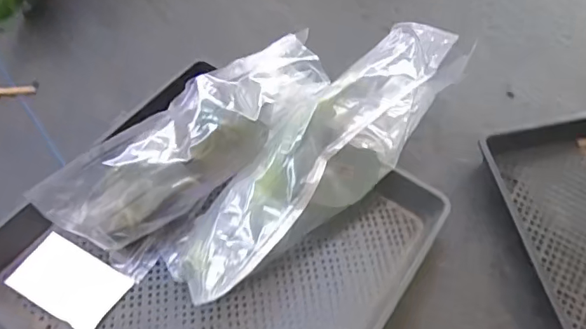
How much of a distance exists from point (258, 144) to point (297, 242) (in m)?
0.131

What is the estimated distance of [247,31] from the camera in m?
0.812

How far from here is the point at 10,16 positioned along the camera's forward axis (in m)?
0.761

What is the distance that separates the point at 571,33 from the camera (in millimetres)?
820

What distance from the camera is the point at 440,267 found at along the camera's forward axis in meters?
0.631

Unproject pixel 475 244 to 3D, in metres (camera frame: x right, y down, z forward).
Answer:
(0.237, 0.104, 0.640)

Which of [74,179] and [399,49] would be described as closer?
[74,179]

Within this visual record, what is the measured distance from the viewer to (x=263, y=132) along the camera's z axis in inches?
23.02

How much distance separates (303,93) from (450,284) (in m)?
0.302

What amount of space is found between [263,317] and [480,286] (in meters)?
0.273

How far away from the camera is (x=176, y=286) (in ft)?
1.909

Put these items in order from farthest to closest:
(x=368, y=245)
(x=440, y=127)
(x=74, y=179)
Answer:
(x=440, y=127) → (x=368, y=245) → (x=74, y=179)

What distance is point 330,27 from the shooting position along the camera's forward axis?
0.803 metres

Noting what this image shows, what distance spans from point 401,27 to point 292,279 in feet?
1.166

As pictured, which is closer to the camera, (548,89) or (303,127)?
(303,127)

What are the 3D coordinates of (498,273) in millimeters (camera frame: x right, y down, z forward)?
(259, 137, 620)

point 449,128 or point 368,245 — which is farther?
point 449,128

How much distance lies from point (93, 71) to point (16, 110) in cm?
12.2

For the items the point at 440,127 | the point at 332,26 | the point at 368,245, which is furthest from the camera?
the point at 332,26

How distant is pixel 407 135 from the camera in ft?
2.206

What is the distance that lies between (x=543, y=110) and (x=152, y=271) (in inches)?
23.95

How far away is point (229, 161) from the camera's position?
0.583m

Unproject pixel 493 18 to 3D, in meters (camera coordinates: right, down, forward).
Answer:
(0.337, -0.245, 0.828)
